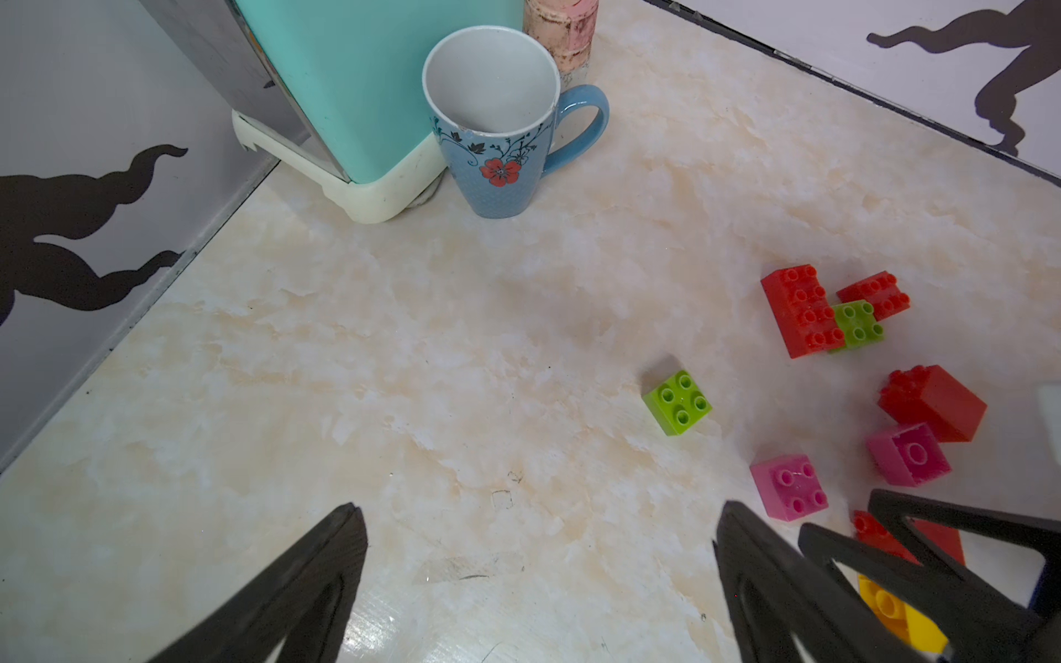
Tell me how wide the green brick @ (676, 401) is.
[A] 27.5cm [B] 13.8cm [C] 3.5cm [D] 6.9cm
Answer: C
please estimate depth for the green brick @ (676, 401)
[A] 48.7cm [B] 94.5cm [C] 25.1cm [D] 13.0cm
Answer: C
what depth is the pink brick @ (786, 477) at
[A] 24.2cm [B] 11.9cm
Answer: A
